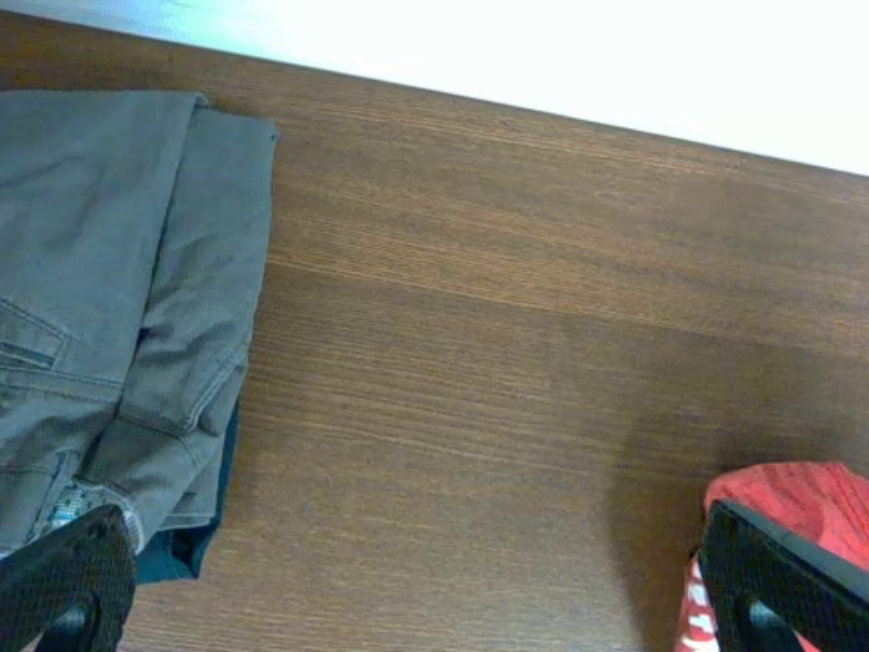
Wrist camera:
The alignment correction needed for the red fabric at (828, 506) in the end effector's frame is 230 millimetres to the right and 164 millimetres down.
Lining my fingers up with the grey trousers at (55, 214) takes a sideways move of 188 millimetres to the left.
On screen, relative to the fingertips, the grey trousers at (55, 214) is higher.
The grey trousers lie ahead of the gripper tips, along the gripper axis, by 222 millimetres.
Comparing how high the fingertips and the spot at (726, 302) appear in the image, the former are lower.
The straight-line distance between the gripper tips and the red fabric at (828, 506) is 336 millimetres.
